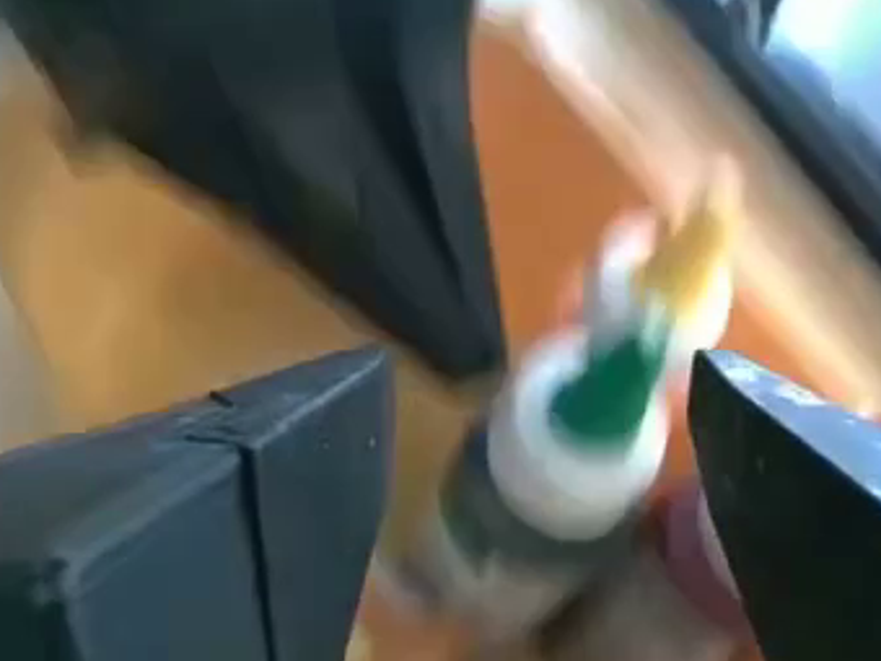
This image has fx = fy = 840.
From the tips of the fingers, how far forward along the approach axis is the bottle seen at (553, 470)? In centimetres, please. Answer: 1.9 centimeters
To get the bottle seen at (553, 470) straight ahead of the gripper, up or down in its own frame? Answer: down
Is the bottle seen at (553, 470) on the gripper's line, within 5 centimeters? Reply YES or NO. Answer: YES
